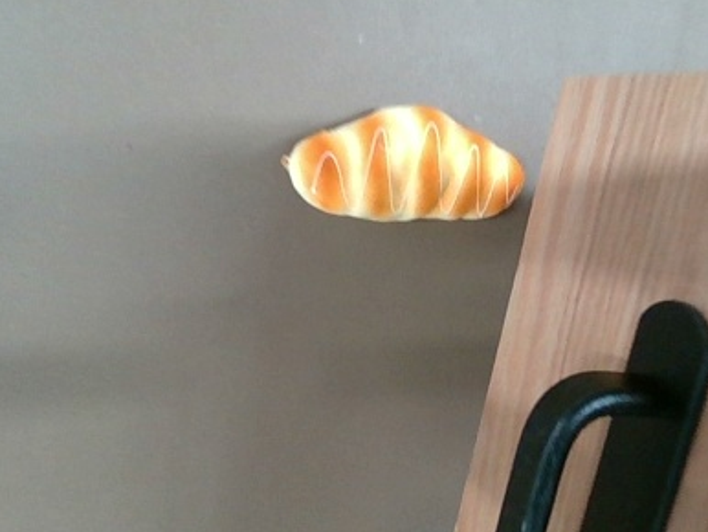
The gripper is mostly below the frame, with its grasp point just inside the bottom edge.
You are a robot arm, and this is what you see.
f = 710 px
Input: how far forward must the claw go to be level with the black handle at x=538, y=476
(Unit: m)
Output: 0.007 metres
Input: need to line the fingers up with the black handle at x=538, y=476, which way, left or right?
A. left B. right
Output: B.
